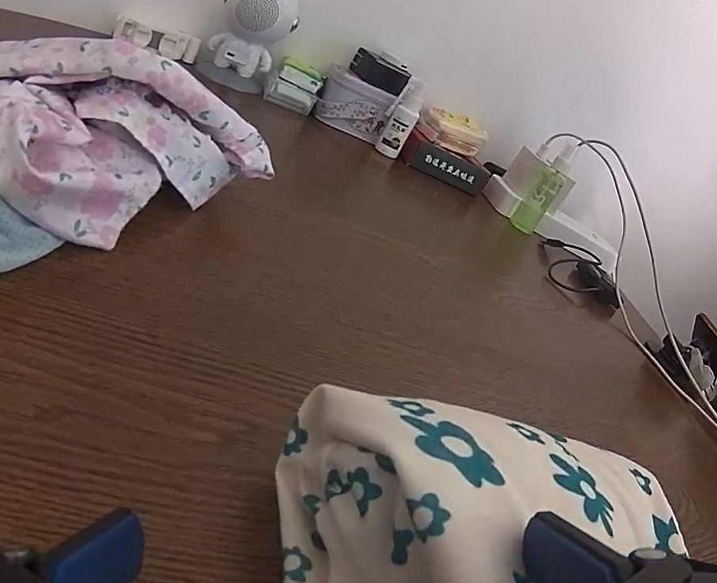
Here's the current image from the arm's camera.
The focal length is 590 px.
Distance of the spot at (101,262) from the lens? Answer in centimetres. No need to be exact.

26 cm

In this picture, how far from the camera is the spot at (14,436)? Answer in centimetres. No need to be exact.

16 cm

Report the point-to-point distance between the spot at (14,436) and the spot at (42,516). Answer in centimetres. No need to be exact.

3 cm

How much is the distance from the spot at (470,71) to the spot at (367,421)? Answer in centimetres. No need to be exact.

67 cm

